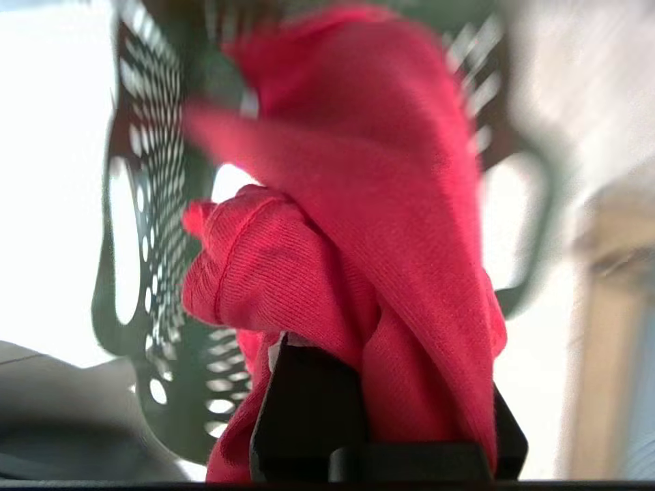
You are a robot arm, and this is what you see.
Q: depth from camera for point (95,411)
A: 276 cm
B: 63 cm
C: 132 cm
D: 579 cm
A: B
Q: depth from camera for point (74,207)
A: 57 cm
B: 35 cm
C: 22 cm
A: A
Q: depth from camera for point (64,153)
A: 38 cm
B: 55 cm
A: B
Q: depth from camera for point (607,369)
A: 74 cm
B: 41 cm
A: A
Q: depth from camera for point (56,314)
A: 59 cm
B: 38 cm
C: 25 cm
D: 16 cm
A: A
